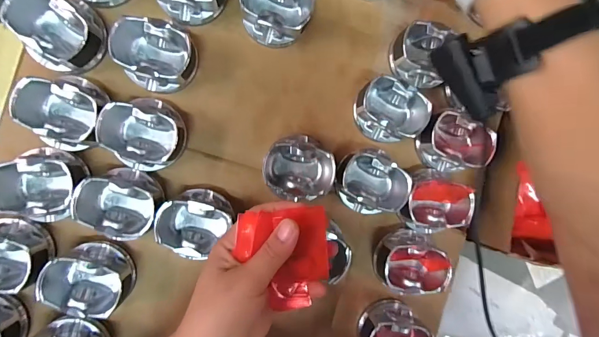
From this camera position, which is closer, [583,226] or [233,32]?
[583,226]

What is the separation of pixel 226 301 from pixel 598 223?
9.68 inches

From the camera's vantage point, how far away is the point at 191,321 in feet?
0.80

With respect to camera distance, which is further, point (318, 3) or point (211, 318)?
point (318, 3)

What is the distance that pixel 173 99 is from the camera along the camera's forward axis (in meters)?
0.35

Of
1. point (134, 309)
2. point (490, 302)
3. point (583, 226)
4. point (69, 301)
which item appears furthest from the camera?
point (490, 302)

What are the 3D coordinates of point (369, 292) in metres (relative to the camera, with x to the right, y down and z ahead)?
(0.080, 0.142, 0.383)

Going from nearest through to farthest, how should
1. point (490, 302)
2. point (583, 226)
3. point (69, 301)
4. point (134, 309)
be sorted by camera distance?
1. point (583, 226)
2. point (69, 301)
3. point (134, 309)
4. point (490, 302)

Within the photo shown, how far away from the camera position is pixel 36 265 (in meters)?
0.30

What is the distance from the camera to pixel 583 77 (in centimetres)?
19.7

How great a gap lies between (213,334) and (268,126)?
206mm

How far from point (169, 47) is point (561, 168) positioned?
1.110 ft

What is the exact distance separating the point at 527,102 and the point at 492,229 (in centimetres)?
21.1

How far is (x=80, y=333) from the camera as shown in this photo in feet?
1.07

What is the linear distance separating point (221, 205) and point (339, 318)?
18.6cm

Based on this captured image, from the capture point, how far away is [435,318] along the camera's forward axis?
15.38 inches

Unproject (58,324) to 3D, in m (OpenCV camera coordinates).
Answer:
(-0.236, 0.152, 0.326)

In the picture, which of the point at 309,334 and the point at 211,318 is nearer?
the point at 211,318

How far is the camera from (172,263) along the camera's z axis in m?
0.36

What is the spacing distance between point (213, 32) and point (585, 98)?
0.32 meters

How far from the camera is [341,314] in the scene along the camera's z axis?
14.84 inches

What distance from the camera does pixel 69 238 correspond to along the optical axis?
1.103ft

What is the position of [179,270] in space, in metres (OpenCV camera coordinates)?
(-0.130, 0.110, 0.361)
